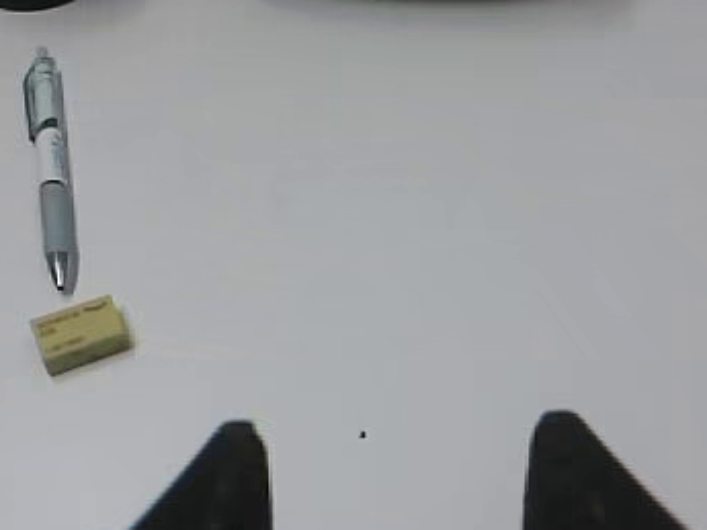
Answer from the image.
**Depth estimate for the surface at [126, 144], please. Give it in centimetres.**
45.5 centimetres

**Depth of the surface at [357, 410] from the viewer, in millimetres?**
374 millimetres

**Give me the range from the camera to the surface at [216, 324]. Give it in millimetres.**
397 millimetres

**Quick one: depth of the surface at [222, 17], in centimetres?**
50.8 centimetres

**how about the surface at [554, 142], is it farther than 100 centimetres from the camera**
no

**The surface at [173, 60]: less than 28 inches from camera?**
yes

